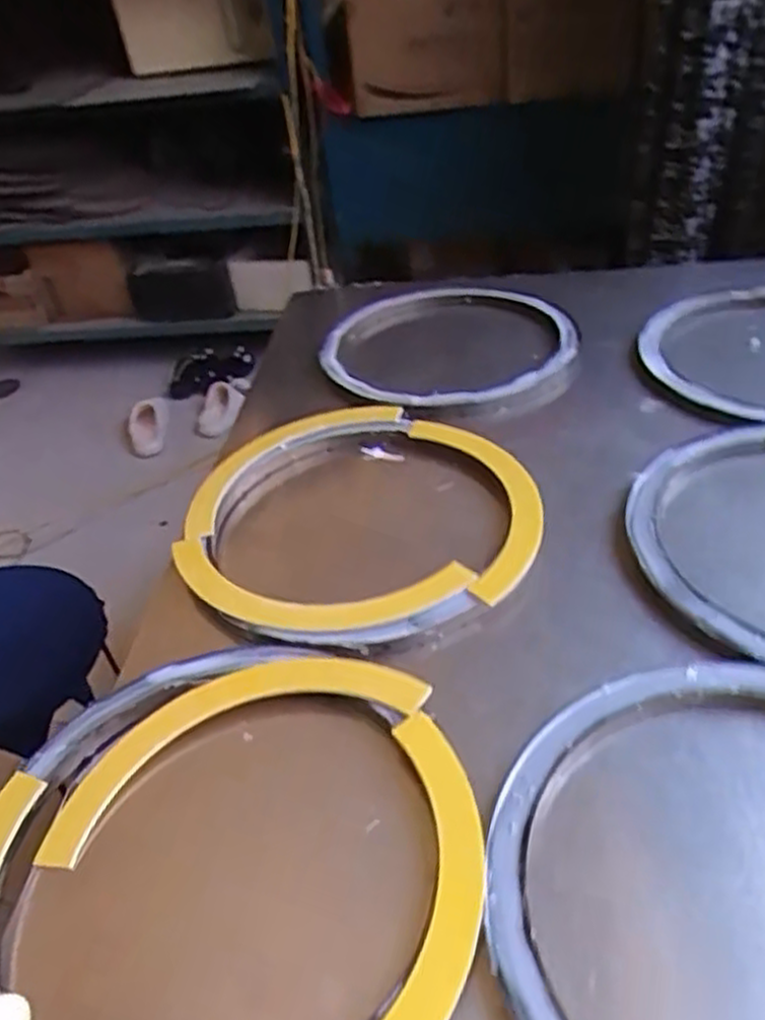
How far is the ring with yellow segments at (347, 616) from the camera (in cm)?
77.4
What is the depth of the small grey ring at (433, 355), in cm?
104.9
